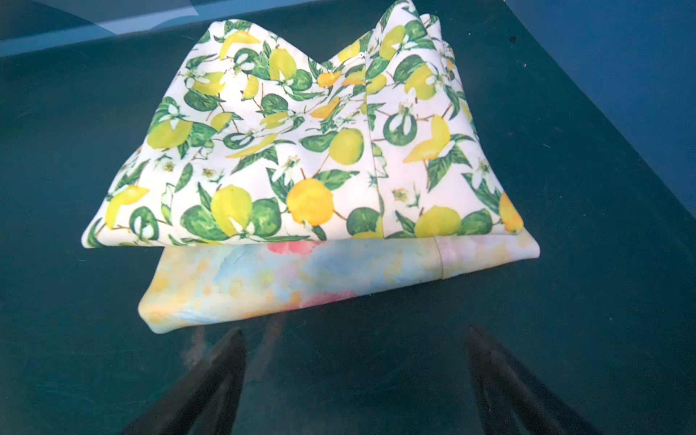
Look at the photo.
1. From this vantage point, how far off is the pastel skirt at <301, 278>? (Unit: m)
0.134 m, roughly.
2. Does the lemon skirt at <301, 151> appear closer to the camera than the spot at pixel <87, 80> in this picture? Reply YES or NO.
YES
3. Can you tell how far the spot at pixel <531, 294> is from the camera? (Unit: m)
0.155 m or so.
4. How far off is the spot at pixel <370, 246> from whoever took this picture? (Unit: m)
The depth is 0.139 m.
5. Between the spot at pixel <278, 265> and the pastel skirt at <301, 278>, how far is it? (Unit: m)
~0.015 m
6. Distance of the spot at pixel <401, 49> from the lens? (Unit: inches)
Estimated at 6.2 in.
